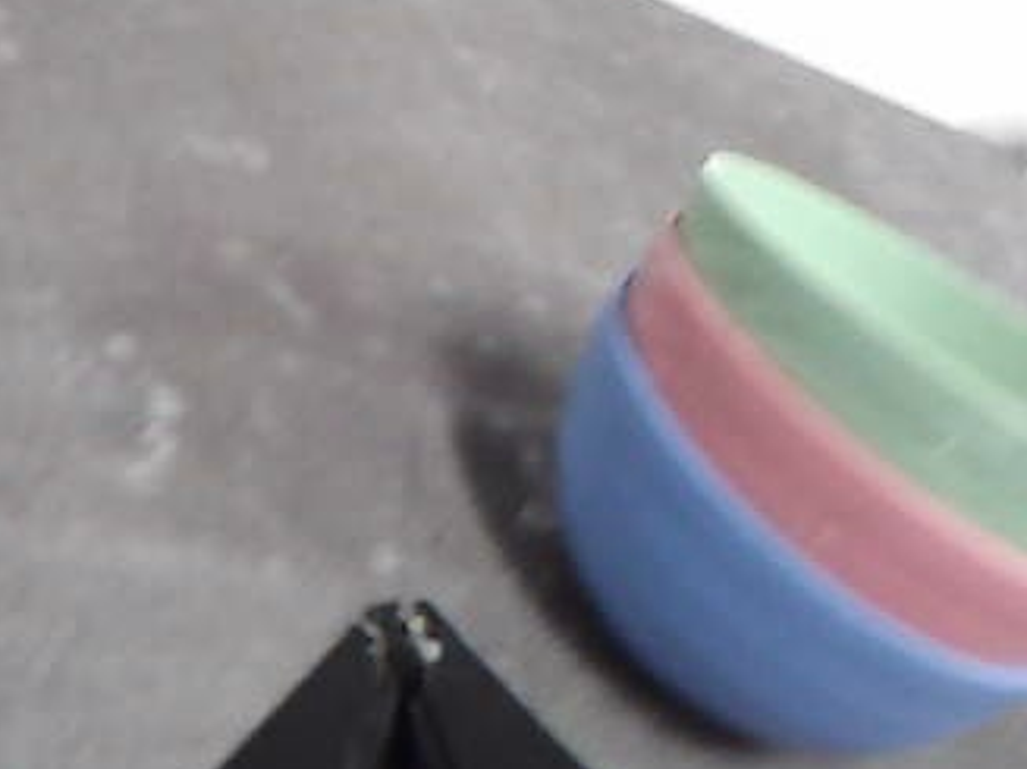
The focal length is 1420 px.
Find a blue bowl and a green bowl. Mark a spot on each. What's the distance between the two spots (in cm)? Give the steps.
Blue bowl: pixel (723, 610), depth ≈ 32.6 cm
Green bowl: pixel (924, 362), depth ≈ 29.2 cm
Gap across the image ≈ 6.6 cm
Depth gap = 32.6 - 29.2 = 3.4 cm
Straight-line distance = √(gap across the image² + depth gap²) = √(6.6² + 3.4²) = 7.4 cm
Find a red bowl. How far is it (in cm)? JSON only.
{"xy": [833, 500], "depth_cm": 30.5}
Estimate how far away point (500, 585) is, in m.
0.381
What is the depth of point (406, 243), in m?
0.503
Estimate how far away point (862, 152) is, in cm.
91.3
